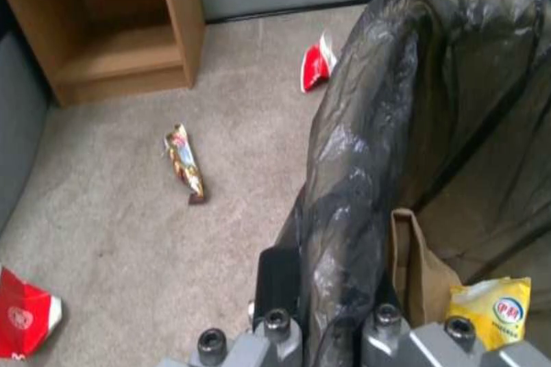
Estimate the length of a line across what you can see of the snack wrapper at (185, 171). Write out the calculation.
Physical size ≈ 17.5 cm
Edges: (172, 132), (197, 203)
Size in pixels = √((197 − 172)² + (203 − 132)²) = 75 px
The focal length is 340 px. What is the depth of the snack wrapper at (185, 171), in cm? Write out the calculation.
Depth = focal length × physical size ÷ size in pixels = 340 × 17.5 ÷ 75 = 79.3 cm
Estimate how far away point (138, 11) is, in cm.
111.8
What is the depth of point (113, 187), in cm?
77.9
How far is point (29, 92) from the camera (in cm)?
86.0
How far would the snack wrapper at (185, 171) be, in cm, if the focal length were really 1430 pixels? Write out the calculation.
Depth = focal length × physical size ÷ size in pixels = 1430 × 17.5 ÷ 75 = 333.7 cm
